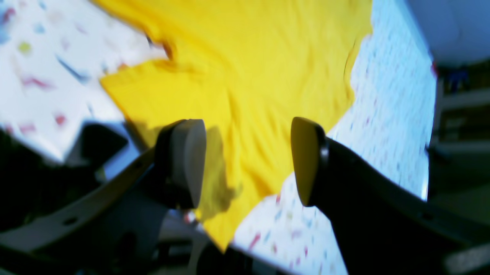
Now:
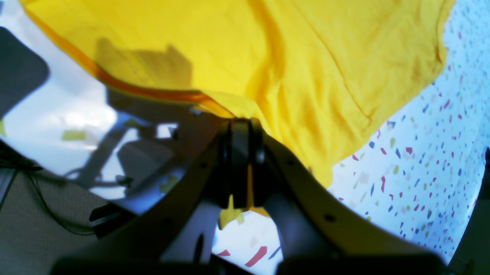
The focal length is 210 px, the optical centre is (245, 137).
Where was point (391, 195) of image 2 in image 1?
hidden
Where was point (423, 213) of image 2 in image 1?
hidden
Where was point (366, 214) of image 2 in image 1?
hidden
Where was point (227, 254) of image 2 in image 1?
[233, 243]
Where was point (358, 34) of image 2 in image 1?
[291, 91]
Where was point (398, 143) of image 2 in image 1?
hidden
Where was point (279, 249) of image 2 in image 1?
[268, 238]
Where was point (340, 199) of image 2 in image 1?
hidden
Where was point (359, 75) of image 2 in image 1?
[297, 114]
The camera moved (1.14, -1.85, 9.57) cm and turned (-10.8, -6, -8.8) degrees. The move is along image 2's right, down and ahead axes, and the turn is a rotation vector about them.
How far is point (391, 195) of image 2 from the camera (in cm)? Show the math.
In image 1: hidden, so can't triangulate
Estimated depth ~ 26.2 cm
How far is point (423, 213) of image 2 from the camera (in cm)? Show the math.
In image 1: hidden, so can't triangulate
Estimated depth ~ 31.7 cm
